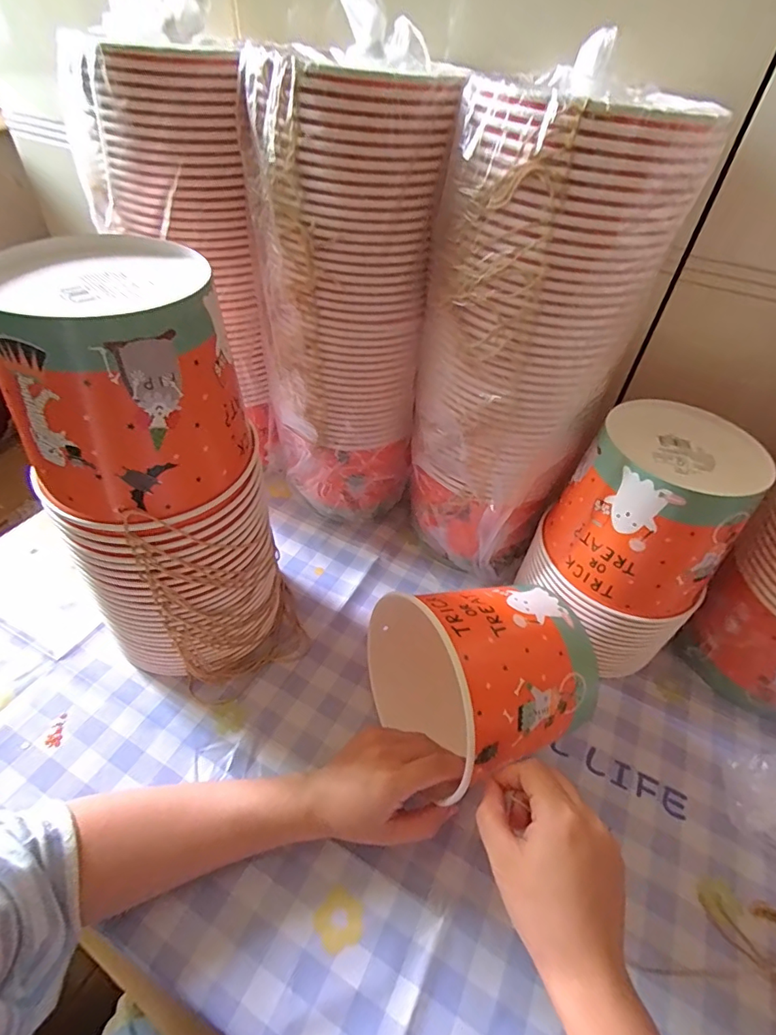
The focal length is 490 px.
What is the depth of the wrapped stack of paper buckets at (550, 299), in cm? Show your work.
Edges: (651, 90), (436, 551)
Actual span ≈ 45.6 cm
Span in pixels = sqrt((651 - 436)^2 + (551 - 90)^2) = 509 px
Distance = focal length * actual span / span in pixels = 490 * 45.6 / 509 = 43.9 cm
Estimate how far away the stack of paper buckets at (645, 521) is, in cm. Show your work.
Edges: (751, 437), (601, 677)
Actual span ≈ 27.3 cm
Span in pixels = sqrt((751 - 601)^2 + (677 - 437)^2) = 283 px
Distance = focal length * actual span / span in pixels = 490 * 27.3 / 283 = 47.3 cm
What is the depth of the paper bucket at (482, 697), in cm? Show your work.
Edges: (369, 684), (598, 684)
Actual span ≈ 19.5 cm
Span in pixels = 598 - 369 = 229 px
Distance = focal length * actual span / span in pixels = 490 * 19.5 / 229 = 41.7 cm
